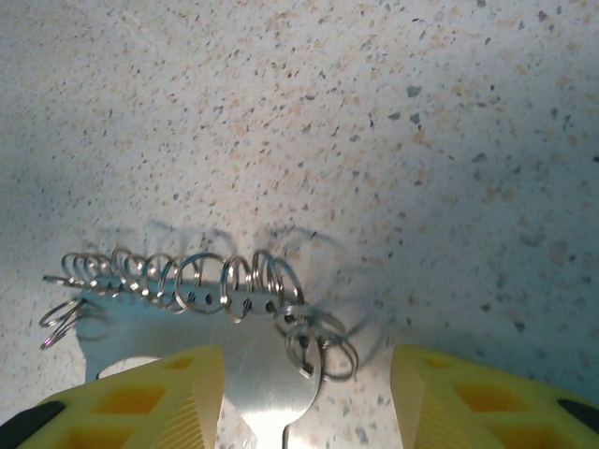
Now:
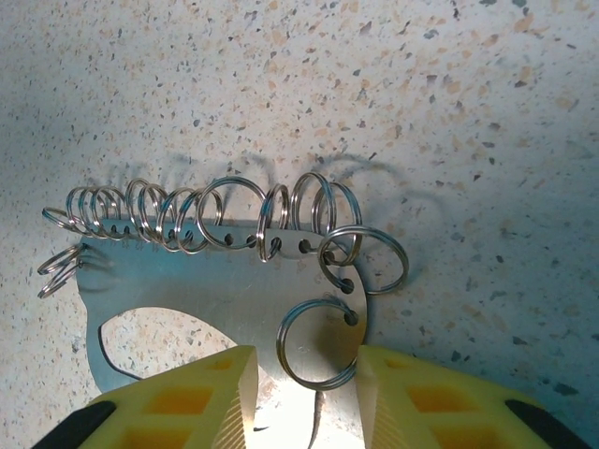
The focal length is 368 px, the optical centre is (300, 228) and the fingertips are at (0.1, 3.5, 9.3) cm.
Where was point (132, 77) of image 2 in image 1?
[121, 152]
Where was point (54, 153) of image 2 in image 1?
[53, 215]
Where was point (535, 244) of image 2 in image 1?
[433, 310]
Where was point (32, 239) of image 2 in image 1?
[32, 293]
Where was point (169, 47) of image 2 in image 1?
[152, 129]
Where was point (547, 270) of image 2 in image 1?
[442, 331]
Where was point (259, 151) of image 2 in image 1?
[227, 224]
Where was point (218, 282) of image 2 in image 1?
[199, 336]
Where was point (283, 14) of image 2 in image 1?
[243, 111]
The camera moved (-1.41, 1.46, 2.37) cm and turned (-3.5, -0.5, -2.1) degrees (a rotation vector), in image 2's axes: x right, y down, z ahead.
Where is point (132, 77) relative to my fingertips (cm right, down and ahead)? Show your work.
Same point in image 1: (121, 152)
Lens distortion: small
Without the rotation = (121, 152) rotated by (3.5, 0.5, 2.1) degrees = (126, 122)
Parallax in y = 122 - 77 = 45 px
Pixels from centre = 122 - 228 = -106 px
Depth = (focal length · move down - pixels from centre · move ahead) / parallax = (368 · 1.46 - (-106) · 2.37) / 45 = (537.28 - (-251.22)) / 45 = 788.5 / 45 = 17.5 cm
Right of the camera ≈ -8.1 cm
Down from the camera ≈ -7.3 cm
Offset = (right, down, depth) - fingertips = (-8.1, -7.3, 17.5) - (0.1, 3.5, 9.3) = (-8.2, -10.8, 8.2) cm
Would closing now pinch that exact spot? no
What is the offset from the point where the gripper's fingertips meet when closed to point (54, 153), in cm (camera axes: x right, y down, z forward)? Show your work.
Same point in image 1: (53, 215)
Lens distortion: small
Without the rotation = (53, 215) rotated by (3.5, 0.5, 2.1) degrees = (58, 184)
Parallax in y = 184 - 153 = 31 px
Pixels from centre = 184 - 228 = -44 px
Depth = (focal length · move down - pixels from centre · move ahead) / parallax = (368 · 1.46 - (-44) · 2.37) / 31 = (537.28 - (-104.28)) / 31 = 641.56 / 31 = 20.7 cm
Right of the camera ≈ -14.0 cm
Down from the camera ≈ -4.2 cm
Offset = (right, down, depth) - fingertips = (-14.0, -4.2, 20.7) - (0.1, 3.5, 9.3) = (-14.1, -7.7, 11.4) cm
Would closing now pinch that exact spot? no
